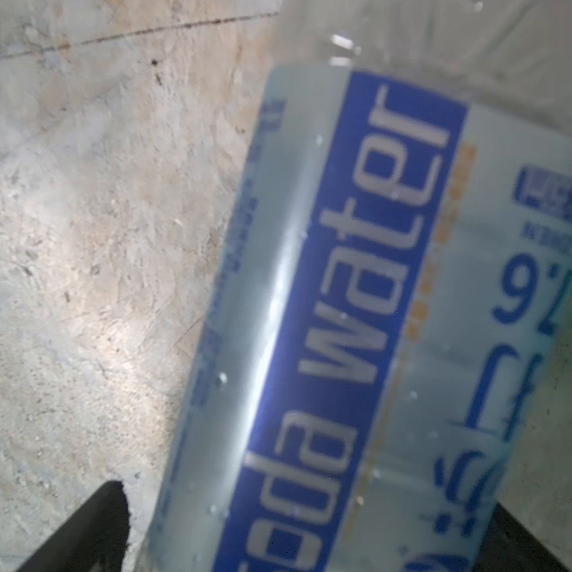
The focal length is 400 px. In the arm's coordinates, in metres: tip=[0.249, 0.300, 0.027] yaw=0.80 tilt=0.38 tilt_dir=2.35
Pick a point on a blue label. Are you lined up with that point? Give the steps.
Blue label: at (398, 131)
Spot straight below the gripper: (279, 453)
Error right in the image ≈ 0.016 m
Error up in the image ≈ 0.071 m
Image right, in the arm's axes = (cos(yaw), sin(yaw)) = (cos(0.80), sin(0.80)) = (0.697, 0.717)
Image up, in the arm's axes = (-sin(yaw), cos(yaw)) = (-0.717, 0.697)
Move = error right × image right + error up × image up = 0.016 × (0.697, 0.717) + 0.071 × (-0.717, 0.697) = (-0.040, 0.061) m
New position = tip + move = (0.249, 0.300) + (-0.040, 0.061) = (0.209, 0.361) m
Distance to move = √((-0.040)² + 0.061²) = 0.073 m
Lined up (within 0.02 m)? 0.073 ≥ 0.02, so no
